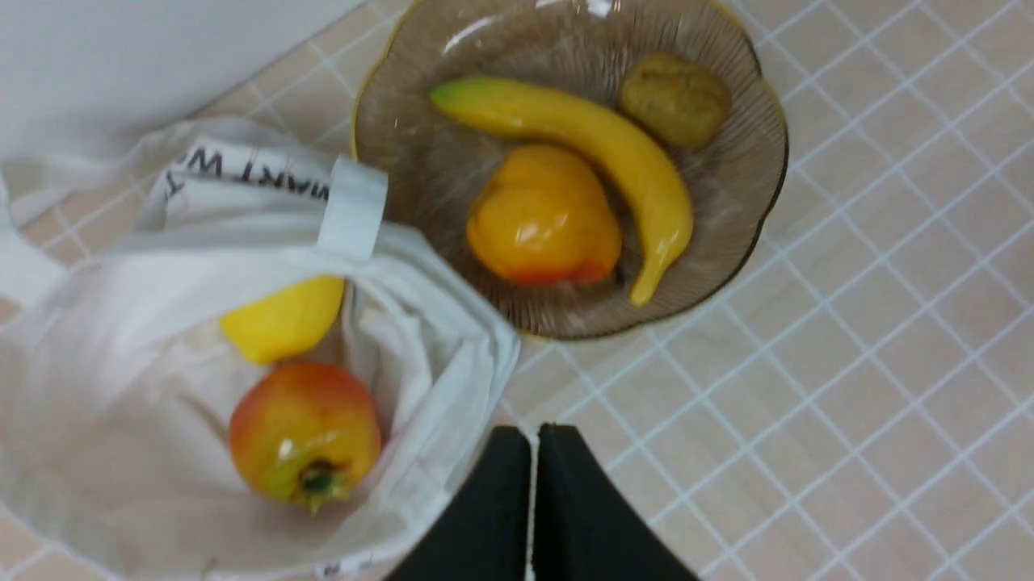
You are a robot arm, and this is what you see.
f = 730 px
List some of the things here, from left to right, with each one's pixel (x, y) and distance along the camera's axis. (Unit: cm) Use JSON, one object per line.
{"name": "white plastic bag", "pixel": [120, 386], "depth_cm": 39.5}
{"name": "yellow lemon", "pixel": [291, 321], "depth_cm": 37.8}
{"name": "orange peach", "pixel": [307, 433], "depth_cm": 34.8}
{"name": "brown glass bowl", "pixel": [436, 166], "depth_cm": 44.9}
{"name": "orange peach", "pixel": [544, 217], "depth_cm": 37.3}
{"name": "yellow banana", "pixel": [657, 196], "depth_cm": 41.6}

